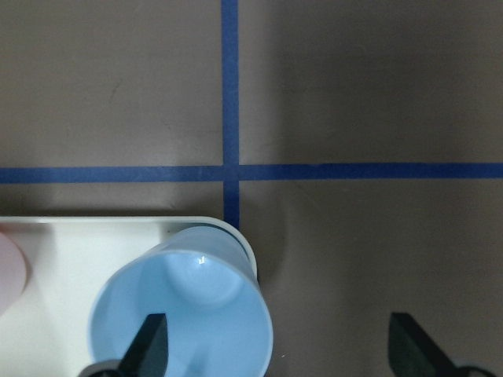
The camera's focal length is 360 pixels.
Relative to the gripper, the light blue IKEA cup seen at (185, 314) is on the left.
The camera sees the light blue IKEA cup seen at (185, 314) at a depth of 22.4 centimeters.
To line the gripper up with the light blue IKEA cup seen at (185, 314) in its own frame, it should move 5.5 centimeters left and 2.6 centimeters down.
